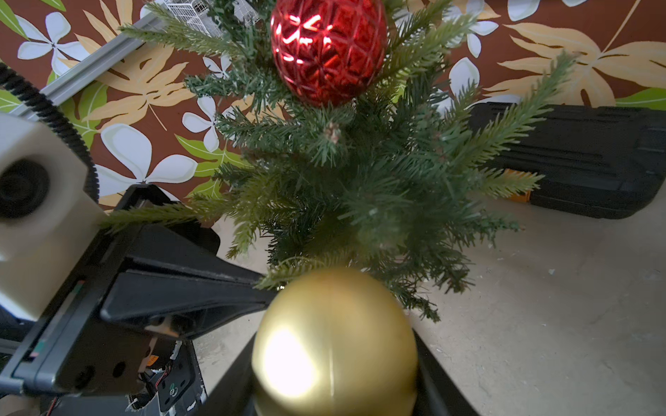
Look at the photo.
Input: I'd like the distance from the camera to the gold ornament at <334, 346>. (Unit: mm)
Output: The depth is 66 mm.
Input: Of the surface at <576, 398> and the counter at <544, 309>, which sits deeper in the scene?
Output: The counter at <544, 309> is more distant.
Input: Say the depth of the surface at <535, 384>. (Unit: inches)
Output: Close to 10.1 in.
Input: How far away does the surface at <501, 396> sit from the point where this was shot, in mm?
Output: Looks like 262 mm.
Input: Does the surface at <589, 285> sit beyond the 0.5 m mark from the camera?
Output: no
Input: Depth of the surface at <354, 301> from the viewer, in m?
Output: I'd estimate 0.074 m.
